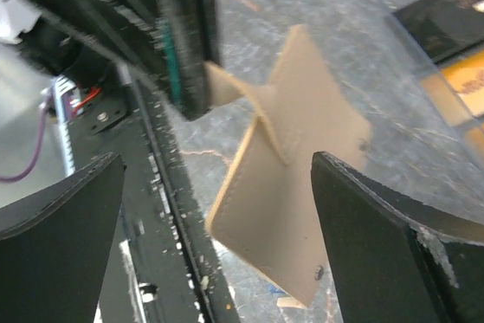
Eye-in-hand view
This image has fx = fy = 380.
(1) Can you tell me the distance from the gripper's fingers to the black card near column 455, row 17?
Solution: about 31.3 cm
(2) Sideways move to line up with the tan leather near column 305, row 123, please.
Solution: right by 3.9 cm
(3) Range to the tan leather near column 305, row 123?
Solution: about 16.8 cm
